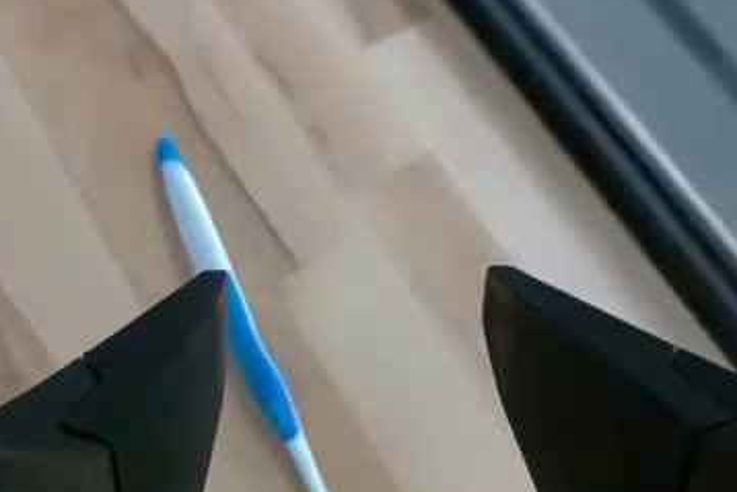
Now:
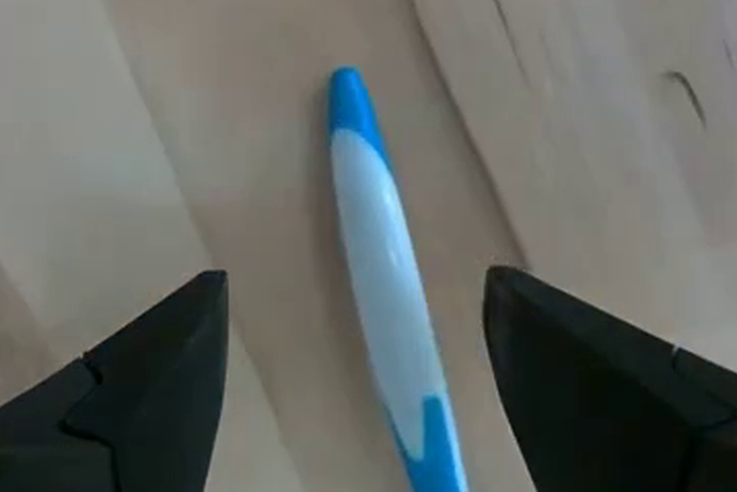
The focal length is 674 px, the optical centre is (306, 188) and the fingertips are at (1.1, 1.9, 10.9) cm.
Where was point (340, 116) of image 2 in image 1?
[165, 155]
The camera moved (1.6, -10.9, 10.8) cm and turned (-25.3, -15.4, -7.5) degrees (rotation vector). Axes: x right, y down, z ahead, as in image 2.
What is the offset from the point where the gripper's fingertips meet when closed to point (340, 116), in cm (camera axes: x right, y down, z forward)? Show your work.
Same point in image 1: (165, 155)
Lens distortion: small
Corrected for the turn = (165, 155) rotated by (25.3, 15.4, 7.5) degrees = (372, -178)
Parallax in y = -178 − 116 = -294 px
Pixels from centre = -178 − 188 = -366 px
Depth = (focal length × move down − pixels from centre × move ahead) / parallax = (674 × (-10.9) − (-366) × 10.8) / (-294) = (-7346.6 − (-3952.8)) / (-294) = -3393.8 / (-294) = 11.5 cm
Right of the camera = (x − centre x) × depth / focal length = (340 − 306) × 11.5 / 674 = 0.6 cm
Down from the camera = (y − centre y) × depth / focal length = (116 − 188) × 11.5 / 674 = -1.2 cm
Offset = (right, down, depth) − fingertips = (0.6, -1.2, 11.5) − (1.1, 1.9, 10.9) = (-0.5, -3.1, 0.6) cm
Would closing now pinch that exact spot? no
